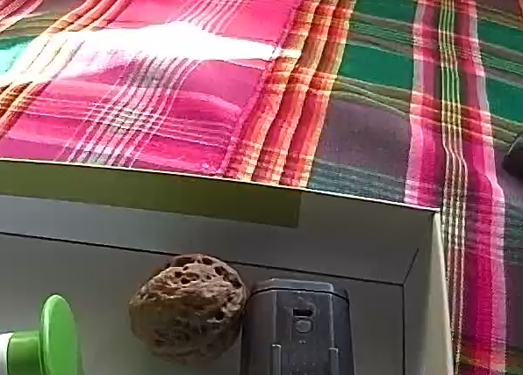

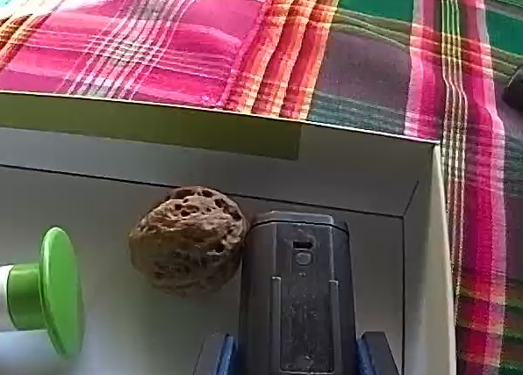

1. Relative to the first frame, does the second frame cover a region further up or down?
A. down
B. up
A
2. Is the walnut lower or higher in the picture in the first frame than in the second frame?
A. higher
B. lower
B
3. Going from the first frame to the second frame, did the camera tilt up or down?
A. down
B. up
A
